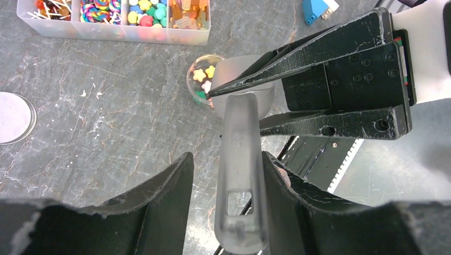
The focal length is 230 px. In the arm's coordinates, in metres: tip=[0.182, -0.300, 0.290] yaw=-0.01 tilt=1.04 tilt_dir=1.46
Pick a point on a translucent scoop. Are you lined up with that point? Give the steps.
Translucent scoop: pixel (241, 230)
Spot straight below the gripper: (226, 156)
Gap right in the image ≈ 0.001 m
Gap up in the image ≈ -0.035 m
Image right, in the arm's axes = (cos(yaw), sin(yaw)) = (cos(-0.01), sin(-0.01)) = (1.000, -0.010)
Image up, in the arm's axes = (-sin(yaw), cos(yaw)) = (0.010, 1.000)
Move = gap right * image right + gap up * image up = 0.001 * (1.000, -0.010) + (-0.035) * (0.010, 1.000) = (0.001, -0.035) m
New position = tip + move = (0.182, -0.300) + (0.001, -0.035) = (0.183, -0.335) m
Distance to move = sqrt(0.001^2 + (-0.035)^2) = 0.035 m
Lined up (within 0.02 m)? 0.035 >= 0.02, so no
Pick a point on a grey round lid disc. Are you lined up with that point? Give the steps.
Grey round lid disc: pixel (16, 108)
Spot straight below the gripper: (226, 156)
Gap right in the image ≈ -0.300 m
Gap up in the image ≈ 0.086 m
Image right, in the arm's axes = (cos(yaw), sin(yaw)) = (cos(-0.01), sin(-0.01)) = (1.000, -0.010)
Image up, in the arm's axes = (-sin(yaw), cos(yaw)) = (0.010, 1.000)
Move = gap right * image right + gap up * image up = -0.300 * (1.000, -0.010) + 0.086 * (0.010, 1.000) = (-0.299, 0.089) m
New position = tip + move = (0.182, -0.300) + (-0.299, 0.089) = (-0.117, -0.211) m
Distance to move = sqrt((-0.299)^2 + 0.089^2) = 0.312 m
Lined up (within 0.02 m)? 0.312 >= 0.02, so no
